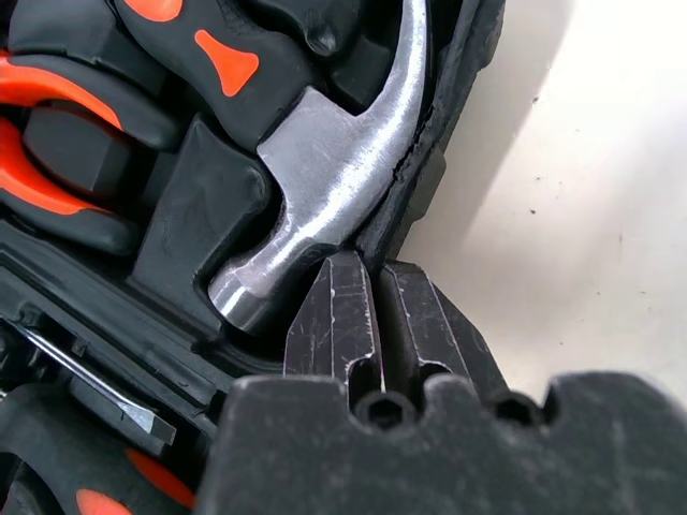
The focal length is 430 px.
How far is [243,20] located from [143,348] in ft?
0.311

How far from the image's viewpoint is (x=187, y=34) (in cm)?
11.8

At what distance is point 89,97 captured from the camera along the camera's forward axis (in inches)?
4.94

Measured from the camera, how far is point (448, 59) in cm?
9.9

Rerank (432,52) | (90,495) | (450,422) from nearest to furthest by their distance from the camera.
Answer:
(450,422) → (432,52) → (90,495)

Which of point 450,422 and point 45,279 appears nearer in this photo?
point 450,422

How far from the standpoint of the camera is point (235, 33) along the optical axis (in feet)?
0.373

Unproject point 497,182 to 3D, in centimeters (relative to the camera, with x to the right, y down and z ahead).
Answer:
(4.4, -2.0, 11.6)

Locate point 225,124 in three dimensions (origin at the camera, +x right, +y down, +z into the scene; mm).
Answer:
(-31, -36, 115)

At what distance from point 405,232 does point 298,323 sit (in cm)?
5.8

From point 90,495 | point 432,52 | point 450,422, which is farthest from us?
point 90,495

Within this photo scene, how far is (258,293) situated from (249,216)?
2.1 cm

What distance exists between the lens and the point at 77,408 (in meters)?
0.138

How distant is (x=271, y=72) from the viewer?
0.111 meters

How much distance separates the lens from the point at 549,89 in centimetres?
11.4

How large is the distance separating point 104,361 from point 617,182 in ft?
0.499

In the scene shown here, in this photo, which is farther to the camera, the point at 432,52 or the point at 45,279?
the point at 45,279

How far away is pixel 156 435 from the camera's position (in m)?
0.124

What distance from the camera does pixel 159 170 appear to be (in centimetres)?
13.4

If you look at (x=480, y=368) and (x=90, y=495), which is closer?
(x=480, y=368)

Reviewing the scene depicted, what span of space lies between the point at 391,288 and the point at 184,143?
7.6 cm

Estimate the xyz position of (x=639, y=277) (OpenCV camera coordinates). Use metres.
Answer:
(0.077, 0.005, 0.108)
